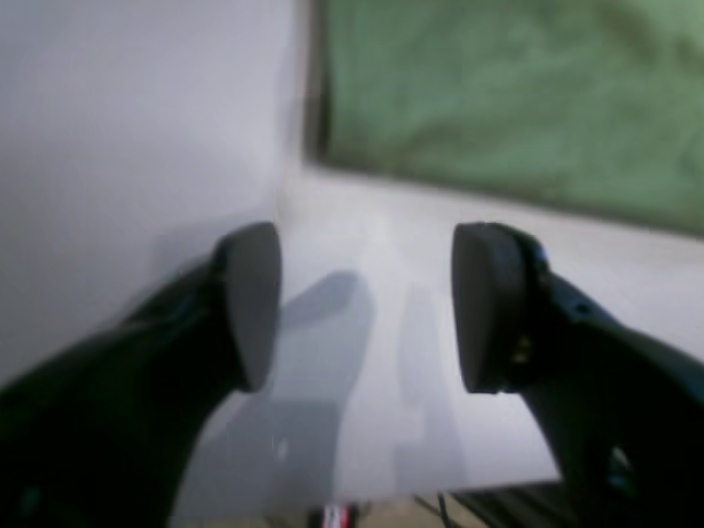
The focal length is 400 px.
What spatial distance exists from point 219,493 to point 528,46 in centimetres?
21.8

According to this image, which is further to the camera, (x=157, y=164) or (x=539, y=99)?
(x=539, y=99)

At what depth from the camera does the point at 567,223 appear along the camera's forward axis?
186 millimetres

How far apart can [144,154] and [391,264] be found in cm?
8.9

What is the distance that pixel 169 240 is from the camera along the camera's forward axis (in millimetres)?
124

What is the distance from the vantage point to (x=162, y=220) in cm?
12.4

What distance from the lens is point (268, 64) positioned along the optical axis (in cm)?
13.7

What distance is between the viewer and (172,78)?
0.13 metres

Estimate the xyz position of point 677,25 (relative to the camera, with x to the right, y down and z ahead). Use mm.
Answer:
(185, -136, 215)

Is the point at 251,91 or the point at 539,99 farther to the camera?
the point at 539,99

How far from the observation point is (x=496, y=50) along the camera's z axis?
17.3cm

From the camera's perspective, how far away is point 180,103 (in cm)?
12.8

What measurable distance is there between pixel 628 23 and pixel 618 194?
9.3 cm

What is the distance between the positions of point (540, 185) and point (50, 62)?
0.18 meters

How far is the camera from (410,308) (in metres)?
0.15

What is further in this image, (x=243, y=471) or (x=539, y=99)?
(x=539, y=99)

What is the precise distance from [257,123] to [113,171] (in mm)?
45

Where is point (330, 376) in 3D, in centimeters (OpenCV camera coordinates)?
(-0.7, 3.9, 13.9)

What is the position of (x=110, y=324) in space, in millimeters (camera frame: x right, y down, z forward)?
(-69, 17, 118)

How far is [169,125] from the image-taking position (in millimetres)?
126

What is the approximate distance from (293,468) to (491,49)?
185mm
